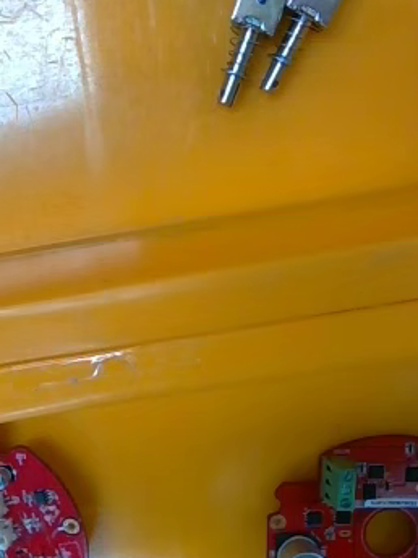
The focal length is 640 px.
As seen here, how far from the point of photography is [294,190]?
215 mm

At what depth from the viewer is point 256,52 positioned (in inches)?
8.09

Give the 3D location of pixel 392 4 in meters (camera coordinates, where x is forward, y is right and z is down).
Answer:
(0.205, 0.056, -0.084)

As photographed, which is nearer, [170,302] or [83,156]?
[170,302]

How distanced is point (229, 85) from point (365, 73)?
0.145 feet

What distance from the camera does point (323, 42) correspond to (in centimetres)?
20.6

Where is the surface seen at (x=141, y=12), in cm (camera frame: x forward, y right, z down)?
(20.1, -2.1, -8.2)

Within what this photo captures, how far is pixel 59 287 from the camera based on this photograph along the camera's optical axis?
0.163 meters

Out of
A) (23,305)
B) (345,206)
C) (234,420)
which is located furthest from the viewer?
(234,420)

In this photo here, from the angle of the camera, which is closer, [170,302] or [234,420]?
[170,302]

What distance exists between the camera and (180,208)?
214mm

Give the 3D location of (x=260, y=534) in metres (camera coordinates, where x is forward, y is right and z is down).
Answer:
(0.239, 0.020, 0.098)

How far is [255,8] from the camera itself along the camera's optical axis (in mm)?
190

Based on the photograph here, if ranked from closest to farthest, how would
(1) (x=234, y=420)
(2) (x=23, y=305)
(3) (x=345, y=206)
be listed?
(2) (x=23, y=305), (3) (x=345, y=206), (1) (x=234, y=420)

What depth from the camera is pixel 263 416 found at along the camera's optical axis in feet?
0.754

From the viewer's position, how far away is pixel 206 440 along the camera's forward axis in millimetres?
231

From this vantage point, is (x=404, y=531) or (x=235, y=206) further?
(x=404, y=531)

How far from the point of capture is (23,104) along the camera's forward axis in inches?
8.05

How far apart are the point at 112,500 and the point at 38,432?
0.039 m

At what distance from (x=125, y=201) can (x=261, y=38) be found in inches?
2.60

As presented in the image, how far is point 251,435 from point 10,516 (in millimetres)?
92

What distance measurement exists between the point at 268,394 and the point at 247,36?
11.8cm
